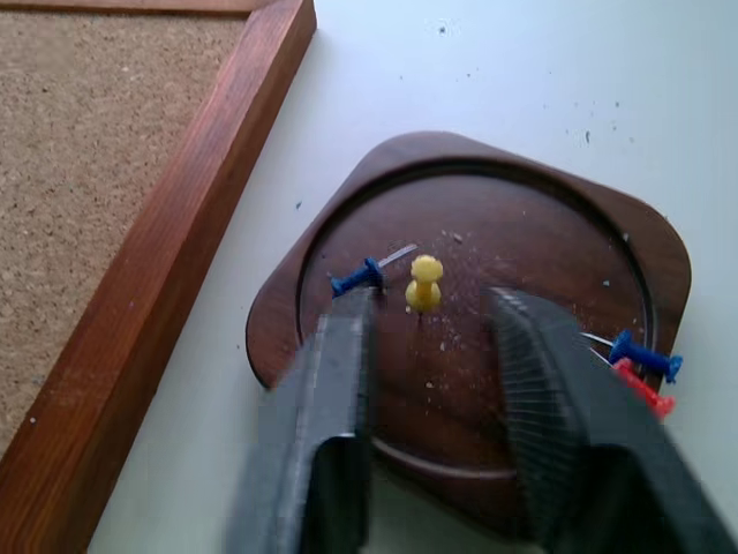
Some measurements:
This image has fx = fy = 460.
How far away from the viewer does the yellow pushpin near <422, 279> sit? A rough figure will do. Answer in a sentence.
The yellow pushpin near <422, 279> has a depth from the camera of 10 centimetres.

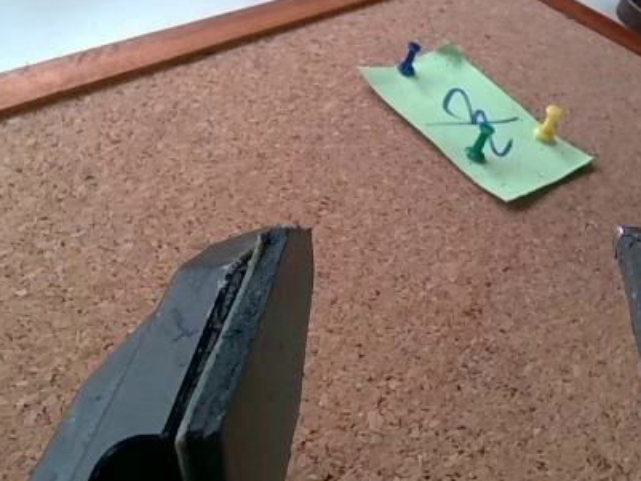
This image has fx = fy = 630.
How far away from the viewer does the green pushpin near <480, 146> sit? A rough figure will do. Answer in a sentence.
The green pushpin near <480, 146> has a depth from the camera of 21 centimetres.

